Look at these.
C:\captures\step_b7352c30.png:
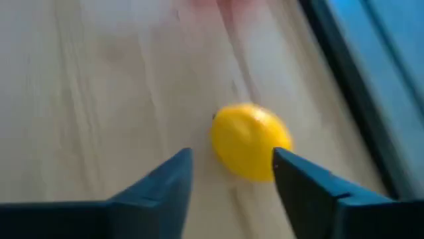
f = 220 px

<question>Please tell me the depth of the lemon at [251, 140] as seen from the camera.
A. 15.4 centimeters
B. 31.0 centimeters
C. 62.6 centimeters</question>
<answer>A</answer>
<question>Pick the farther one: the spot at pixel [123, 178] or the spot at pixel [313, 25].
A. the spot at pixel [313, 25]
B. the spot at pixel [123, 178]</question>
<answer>A</answer>
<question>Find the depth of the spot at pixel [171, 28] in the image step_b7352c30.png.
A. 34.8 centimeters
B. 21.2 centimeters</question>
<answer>B</answer>
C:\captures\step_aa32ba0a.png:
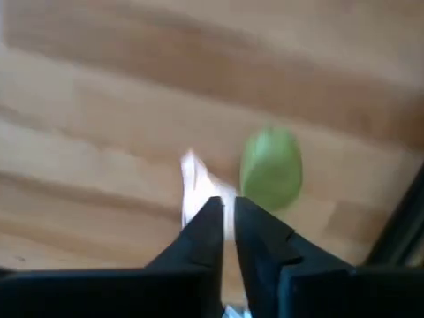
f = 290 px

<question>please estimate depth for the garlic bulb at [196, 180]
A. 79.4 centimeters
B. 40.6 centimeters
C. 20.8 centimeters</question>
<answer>C</answer>
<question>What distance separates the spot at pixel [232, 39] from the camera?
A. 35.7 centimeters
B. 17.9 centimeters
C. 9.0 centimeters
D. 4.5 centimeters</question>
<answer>B</answer>
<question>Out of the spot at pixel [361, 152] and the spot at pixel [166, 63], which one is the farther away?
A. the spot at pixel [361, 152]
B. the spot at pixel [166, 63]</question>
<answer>A</answer>
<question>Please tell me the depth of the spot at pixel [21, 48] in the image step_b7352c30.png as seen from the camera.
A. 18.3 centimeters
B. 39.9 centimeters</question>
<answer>A</answer>
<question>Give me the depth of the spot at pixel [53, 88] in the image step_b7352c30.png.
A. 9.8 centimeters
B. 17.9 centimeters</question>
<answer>B</answer>
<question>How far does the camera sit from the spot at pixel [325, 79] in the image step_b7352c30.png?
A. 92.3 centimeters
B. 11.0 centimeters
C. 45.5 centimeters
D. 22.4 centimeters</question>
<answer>D</answer>
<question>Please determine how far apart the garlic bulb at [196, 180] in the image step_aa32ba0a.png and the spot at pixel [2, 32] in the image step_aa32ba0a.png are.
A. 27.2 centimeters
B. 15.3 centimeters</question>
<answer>B</answer>
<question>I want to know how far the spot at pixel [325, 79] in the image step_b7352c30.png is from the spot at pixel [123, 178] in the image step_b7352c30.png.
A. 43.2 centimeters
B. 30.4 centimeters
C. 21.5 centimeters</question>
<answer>C</answer>
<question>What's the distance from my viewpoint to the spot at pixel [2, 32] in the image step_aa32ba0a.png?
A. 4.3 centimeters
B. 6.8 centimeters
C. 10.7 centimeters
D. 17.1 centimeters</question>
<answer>D</answer>
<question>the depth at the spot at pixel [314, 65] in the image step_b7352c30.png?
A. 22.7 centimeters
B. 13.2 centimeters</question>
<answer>A</answer>
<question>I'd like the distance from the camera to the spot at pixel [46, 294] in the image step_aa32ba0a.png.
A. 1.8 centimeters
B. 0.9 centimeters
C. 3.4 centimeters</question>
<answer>C</answer>
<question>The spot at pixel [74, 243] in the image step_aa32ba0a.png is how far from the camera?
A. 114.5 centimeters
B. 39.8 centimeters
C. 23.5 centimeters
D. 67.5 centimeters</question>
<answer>C</answer>
